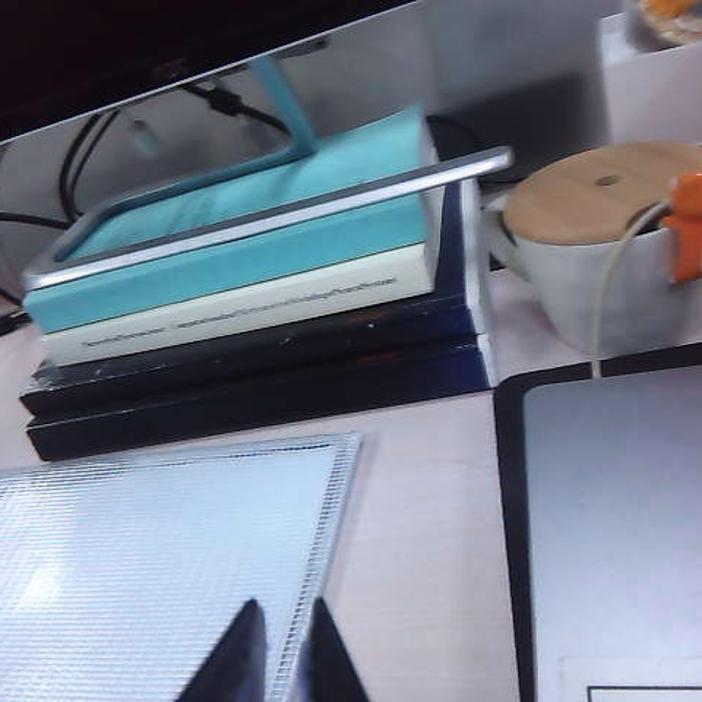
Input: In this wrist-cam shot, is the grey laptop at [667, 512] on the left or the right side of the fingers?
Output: The answer is right.
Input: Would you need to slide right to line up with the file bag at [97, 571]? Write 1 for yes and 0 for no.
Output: 0
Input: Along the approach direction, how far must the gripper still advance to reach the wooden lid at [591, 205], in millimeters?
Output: Roughly 249 millimeters ahead of the tips.
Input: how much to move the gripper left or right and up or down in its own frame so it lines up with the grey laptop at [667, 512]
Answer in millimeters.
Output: It's 115 millimeters right and 87 millimeters down.
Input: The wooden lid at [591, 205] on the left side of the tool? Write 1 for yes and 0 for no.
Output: 0
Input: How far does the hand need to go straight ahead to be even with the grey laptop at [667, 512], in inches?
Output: 4.2 inches more.
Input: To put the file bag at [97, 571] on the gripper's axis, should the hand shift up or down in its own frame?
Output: The gripper should go down.
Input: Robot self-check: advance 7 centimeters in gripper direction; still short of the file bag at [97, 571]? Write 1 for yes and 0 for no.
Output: 1
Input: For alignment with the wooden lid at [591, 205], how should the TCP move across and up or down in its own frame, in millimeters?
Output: You'd move 118 millimeters right and 27 millimeters down.
